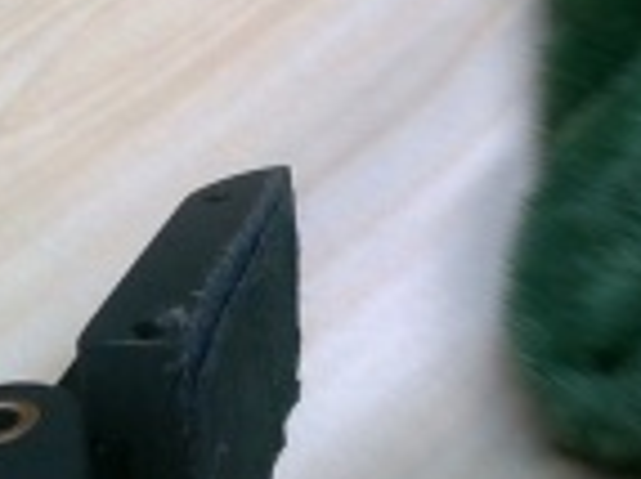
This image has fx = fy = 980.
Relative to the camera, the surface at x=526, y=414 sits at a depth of 16.4 cm.
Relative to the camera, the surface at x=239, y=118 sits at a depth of 19.8 cm.
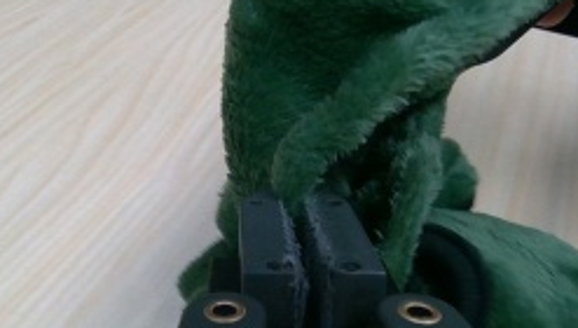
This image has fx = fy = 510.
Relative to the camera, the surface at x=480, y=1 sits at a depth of 10.3 cm.
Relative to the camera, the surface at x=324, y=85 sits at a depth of 11.5 cm.
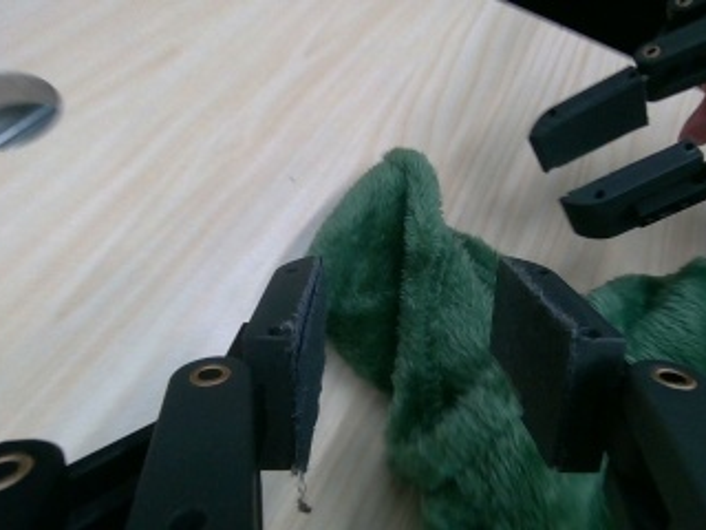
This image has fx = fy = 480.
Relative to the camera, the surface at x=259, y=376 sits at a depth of 7.4 cm.
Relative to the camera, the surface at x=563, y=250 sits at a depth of 21.9 cm.
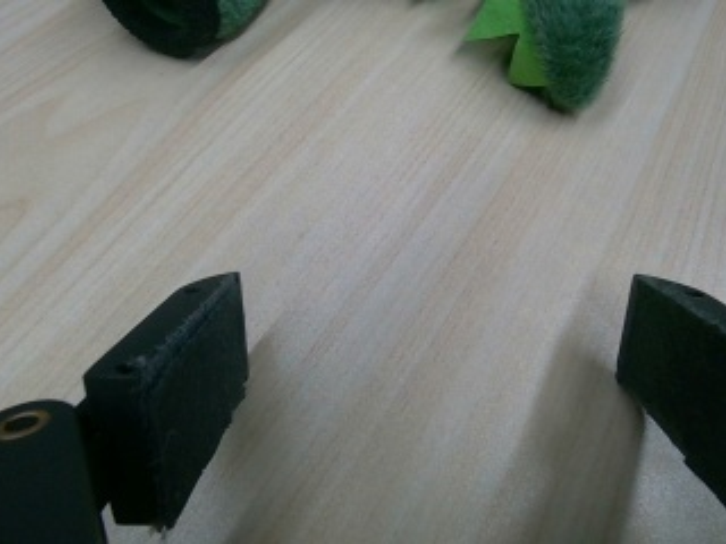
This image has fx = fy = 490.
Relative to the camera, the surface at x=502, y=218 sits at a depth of 12.1 cm.
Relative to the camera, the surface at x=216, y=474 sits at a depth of 9.6 cm.
